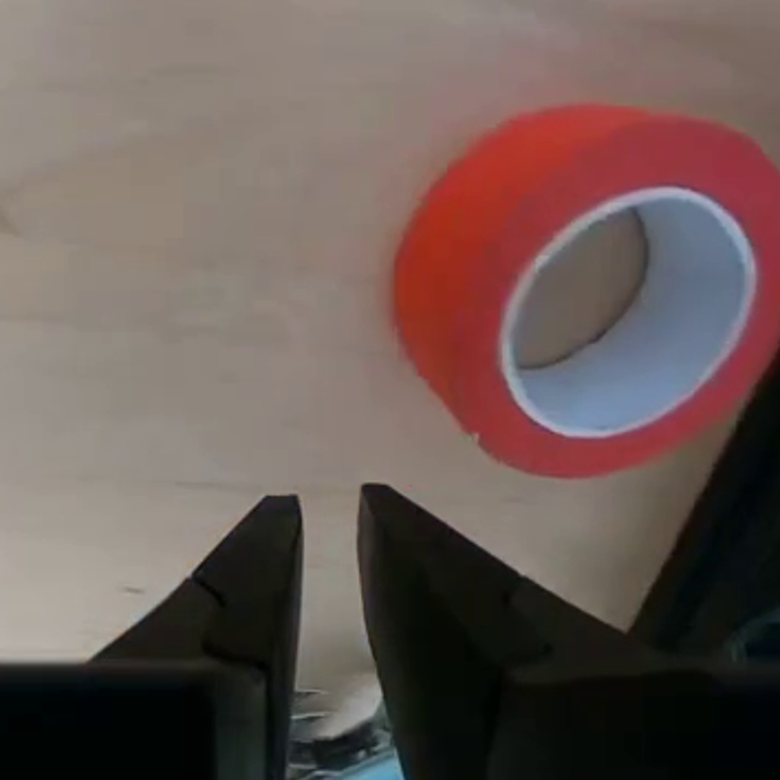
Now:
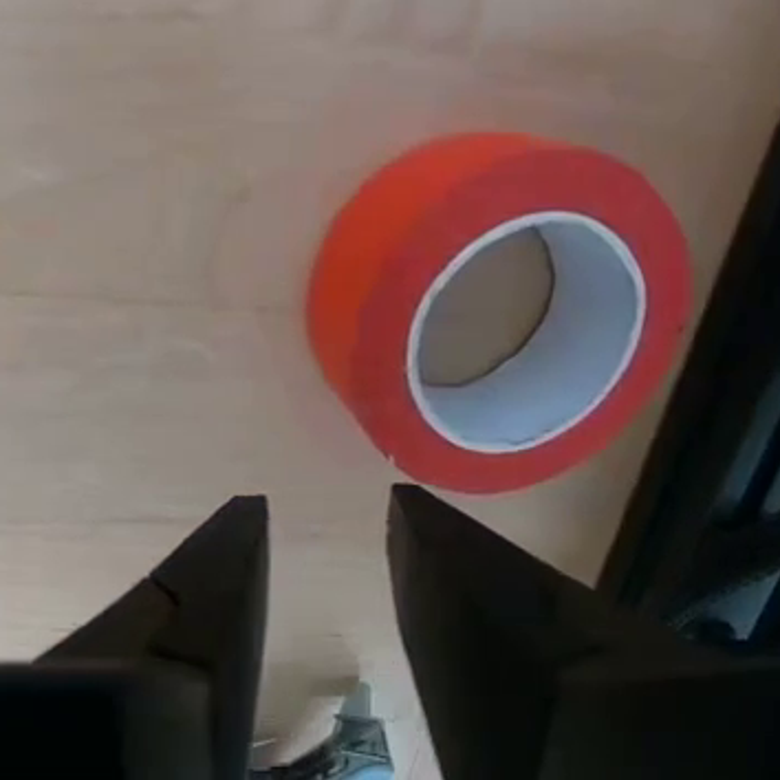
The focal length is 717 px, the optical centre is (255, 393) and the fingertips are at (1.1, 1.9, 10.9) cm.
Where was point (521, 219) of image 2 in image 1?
[629, 196]
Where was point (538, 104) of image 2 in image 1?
[649, 76]
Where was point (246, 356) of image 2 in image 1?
[328, 327]
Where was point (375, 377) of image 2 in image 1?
[464, 356]
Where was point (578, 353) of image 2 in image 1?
[672, 338]
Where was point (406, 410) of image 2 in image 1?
[495, 391]
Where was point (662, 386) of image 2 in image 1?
[753, 379]
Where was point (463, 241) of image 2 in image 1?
[572, 215]
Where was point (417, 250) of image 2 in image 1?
[523, 222]
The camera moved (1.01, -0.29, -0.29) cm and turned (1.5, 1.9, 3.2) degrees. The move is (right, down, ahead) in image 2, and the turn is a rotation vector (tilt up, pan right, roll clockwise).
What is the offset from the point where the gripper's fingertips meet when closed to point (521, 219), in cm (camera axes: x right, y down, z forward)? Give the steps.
Same point in image 1: (629, 196)
Lens distortion: small
Corrected for the turn = (629, 196) rotated by (-1.5, -1.9, -3.2) degrees = (586, 200)
Disparity in x = 586 - 521 = 65 px
Pixels from centre = 586 - 255 = 331 px
Depth = (focal length * move right - pixels from centre * move ahead) / disparity = (717 * 1.01 - 331 * (-0.29)) / 65 = (724.17 - (-95.99)) / 65 = 820.16 / 65 = 12.6 cm
Right of the camera = (x - centre x) * depth / focal length = (521 - 255) * 12.6 / 717 = 4.7 cm
Down from the camera = (y - centre y) * depth / focal length = (219 - 393) * 12.6 / 717 = -3.1 cm
Offset = (right, down, depth) - fingertips = (4.7, -3.1, 12.6) - (1.1, 1.9, 10.9) = (3.6, -5.0, 1.7) cm
If I closed now, would that point be between the fingertips? no
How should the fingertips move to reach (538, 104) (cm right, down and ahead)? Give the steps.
Same point in image 1: (649, 76)
Lens distortion: small
Corrected for the turn = (649, 76) rotated by (-1.5, -1.9, -3.2) degrees = (597, 83)
Disparity in x = 597 - 538 = 59 px
Pixels from centre = 597 - 255 = 342 px
Depth = (focal length * move right - pixels from centre * move ahead) / disparity = (717 * 1.01 - 342 * (-0.29)) / 59 = (724.17 - (-99.18)) / 59 = 823.35 / 59 = 14.0 cm
Right of the camera ≈ 5.6 cm
Down from the camera ≈ -5.7 cm
Offset = (right, down, depth) - fingertips = (5.6, -5.7, 14.0) - (1.1, 1.9, 10.9) = (4.5, -7.6, 3.1) cm
If I closed now, would that point be between the fingertips? no
